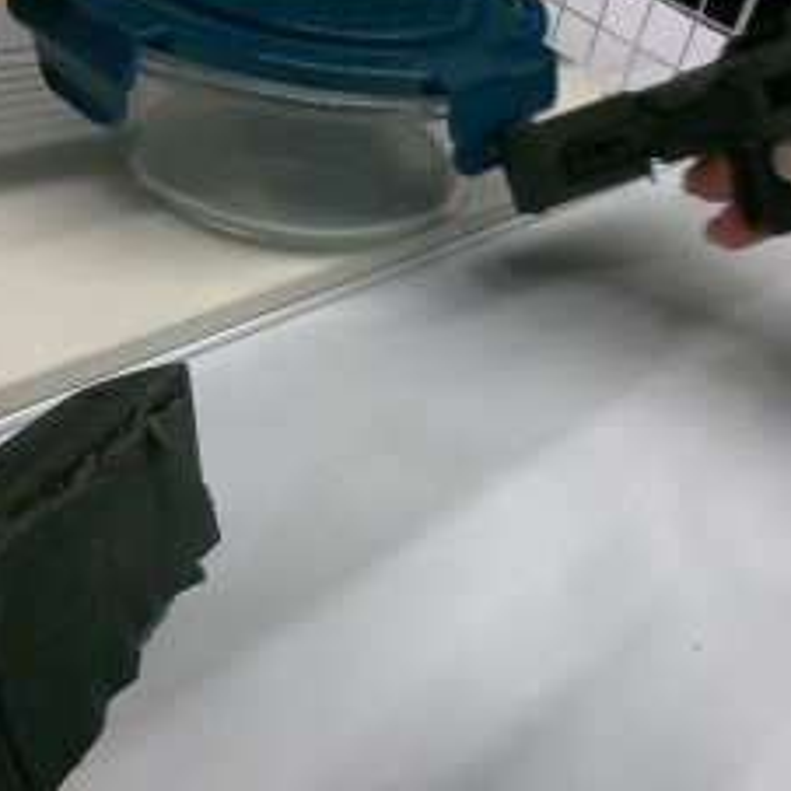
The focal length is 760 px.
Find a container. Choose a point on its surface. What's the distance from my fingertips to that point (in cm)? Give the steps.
Where the fingertips would meet: at (561, 421), depth ~ 11.4 cm
Container: at (281, 110), depth ~ 21.0 cm
Forward = object depth - fingertip depth = 21.0 - 11.4 = 9.6 cm
Right of the fingertips ~ -6.9 cm
Down from the fingertips ~ -8.0 cm
Distance = sqrt(forward**2 + right**2 + down**2) = sqrt(9.6**2 + (-6.9)**2 + (-8.0)**2) = 14.3 cm
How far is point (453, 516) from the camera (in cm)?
20.1
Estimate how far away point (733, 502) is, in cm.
22.8
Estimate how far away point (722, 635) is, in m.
0.195
